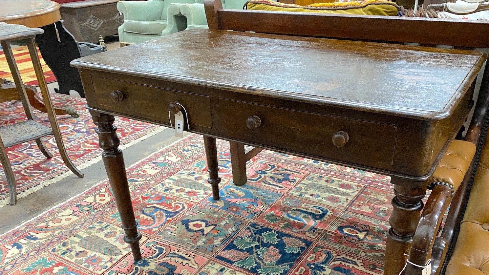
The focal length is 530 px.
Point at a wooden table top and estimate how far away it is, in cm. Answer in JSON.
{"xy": [304, 70], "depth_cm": 121.5}
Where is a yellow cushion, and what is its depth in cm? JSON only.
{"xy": [330, 7], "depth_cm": 161.9}
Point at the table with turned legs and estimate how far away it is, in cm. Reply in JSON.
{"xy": [293, 112], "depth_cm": 111.1}
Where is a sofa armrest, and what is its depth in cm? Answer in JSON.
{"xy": [433, 234], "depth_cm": 99.9}
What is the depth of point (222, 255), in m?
1.723
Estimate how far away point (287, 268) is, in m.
1.655
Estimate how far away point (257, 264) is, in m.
1.673
